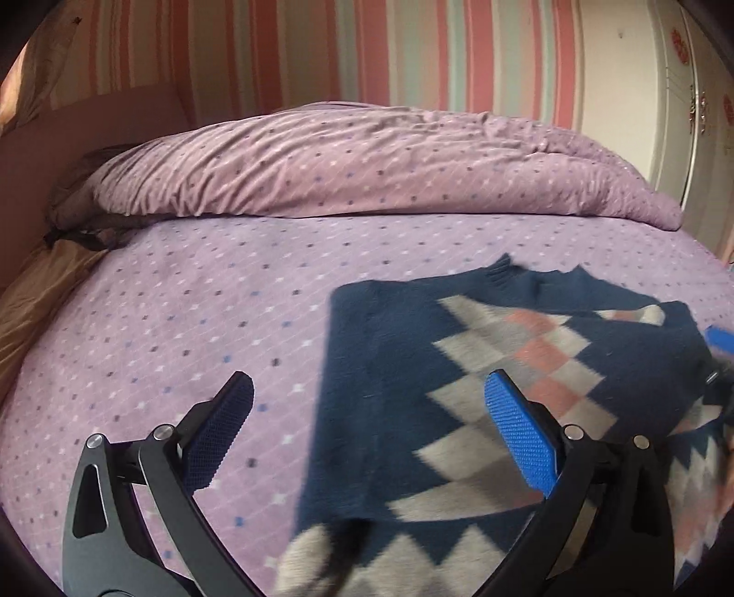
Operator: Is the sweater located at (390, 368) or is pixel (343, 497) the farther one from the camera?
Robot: the sweater located at (390, 368)
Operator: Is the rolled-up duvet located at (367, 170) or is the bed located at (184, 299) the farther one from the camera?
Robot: the rolled-up duvet
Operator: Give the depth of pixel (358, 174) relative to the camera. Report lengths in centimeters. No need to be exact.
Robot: Pixel (358, 174) sits about 44 centimeters away.
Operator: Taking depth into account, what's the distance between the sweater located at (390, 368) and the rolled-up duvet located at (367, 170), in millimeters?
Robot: Looks like 356 millimeters.
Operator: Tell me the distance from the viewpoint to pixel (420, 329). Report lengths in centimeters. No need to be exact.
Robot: 22 centimeters or so.
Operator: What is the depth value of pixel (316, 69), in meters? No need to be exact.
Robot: That's 1.03 meters.
